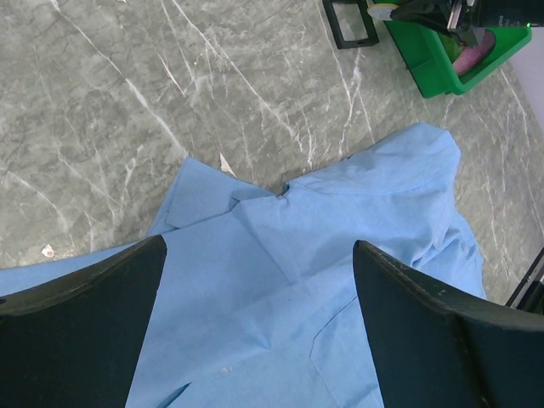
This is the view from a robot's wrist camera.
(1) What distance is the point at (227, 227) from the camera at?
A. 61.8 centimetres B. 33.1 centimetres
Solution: B
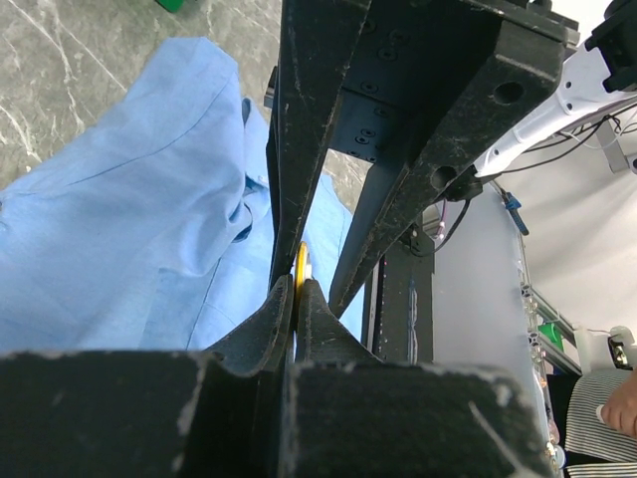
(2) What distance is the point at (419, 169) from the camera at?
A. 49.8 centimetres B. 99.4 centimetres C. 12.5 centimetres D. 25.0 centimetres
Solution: C
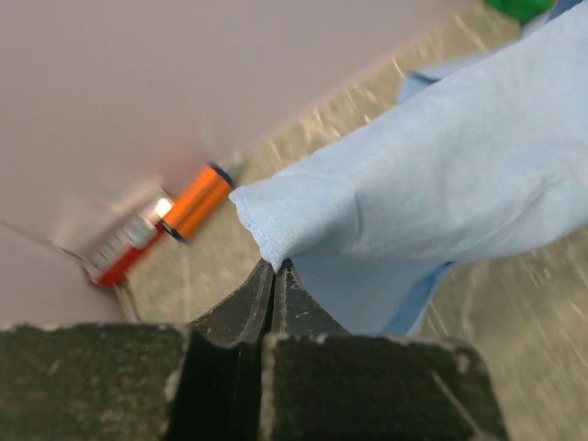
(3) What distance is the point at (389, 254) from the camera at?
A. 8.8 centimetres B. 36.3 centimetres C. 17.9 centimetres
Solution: C
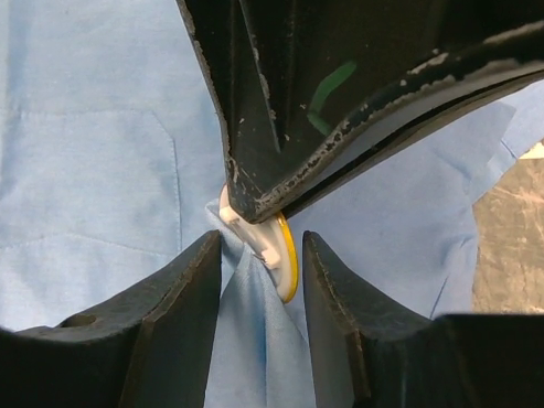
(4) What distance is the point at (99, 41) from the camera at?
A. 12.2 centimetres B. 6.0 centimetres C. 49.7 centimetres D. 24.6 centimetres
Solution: D
